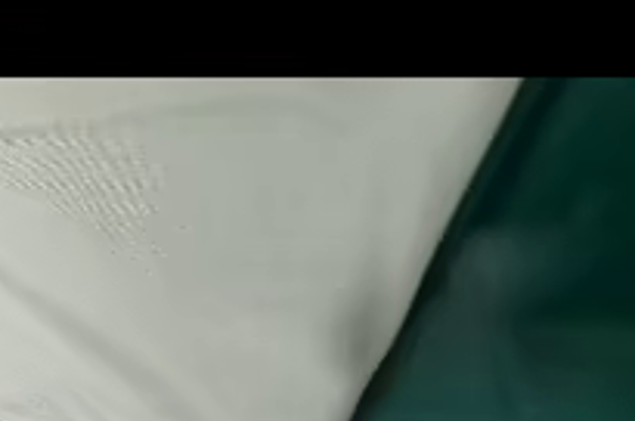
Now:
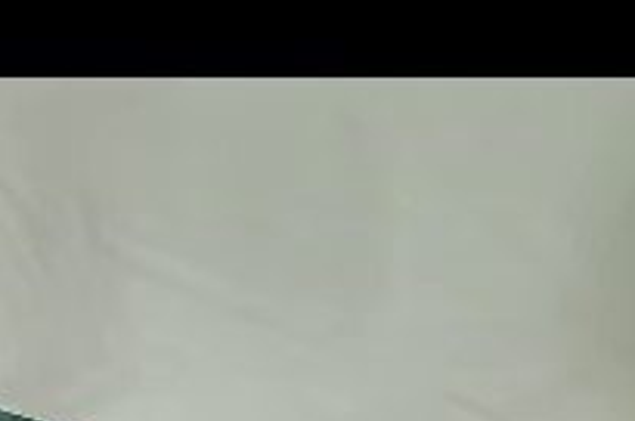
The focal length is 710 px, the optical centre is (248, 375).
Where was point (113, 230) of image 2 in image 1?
out of view
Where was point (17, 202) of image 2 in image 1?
out of view
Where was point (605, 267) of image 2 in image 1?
out of view
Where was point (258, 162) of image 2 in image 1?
out of view
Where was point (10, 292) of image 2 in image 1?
out of view
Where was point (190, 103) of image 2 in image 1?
out of view
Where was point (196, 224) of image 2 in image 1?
out of view
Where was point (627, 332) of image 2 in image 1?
out of view
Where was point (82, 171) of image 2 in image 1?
out of view
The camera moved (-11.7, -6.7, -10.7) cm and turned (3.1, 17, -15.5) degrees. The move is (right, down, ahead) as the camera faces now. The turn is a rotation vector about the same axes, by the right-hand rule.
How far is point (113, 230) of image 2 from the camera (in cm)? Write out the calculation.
Match in image 1: out of view, so can't triangulate
Depth by eye ≈ 33.7 cm
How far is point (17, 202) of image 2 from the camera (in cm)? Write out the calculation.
Match in image 1: out of view, so can't triangulate
Depth by eye ≈ 35.2 cm
